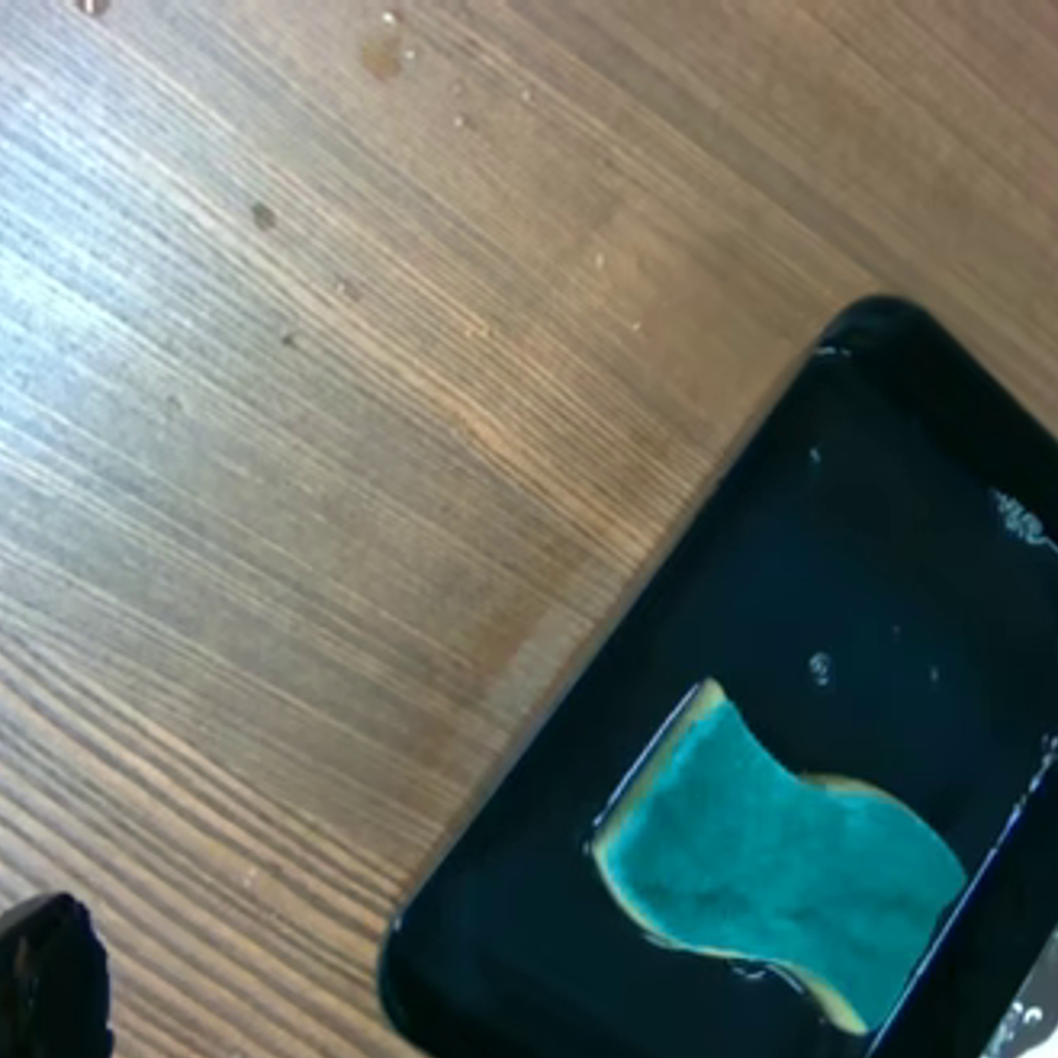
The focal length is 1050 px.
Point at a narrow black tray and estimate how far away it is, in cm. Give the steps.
Position in the image: (947, 625)
Endpoints: (608, 633), (1039, 942)
Span in pixels = √((1039 - 608)² + (942 - 633)²) = 530 px
Physical span ≈ 18.7 cm
Distance = focal length · physical span / span in pixels = 1050 · 18.7 / 530 = 37.0 cm
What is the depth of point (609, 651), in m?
0.340
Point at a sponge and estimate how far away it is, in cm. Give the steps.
Position in the image: (783, 869)
Endpoints: (720, 956), (835, 778)
Span in pixels = √((835 - 720)² + (956 - 778)²) = 212 px
Physical span ≈ 6.5 cm
Distance = focal length · physical span / span in pixels = 1050 · 6.5 / 212 = 32.2 cm
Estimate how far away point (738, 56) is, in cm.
36.0
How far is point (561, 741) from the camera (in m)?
0.334
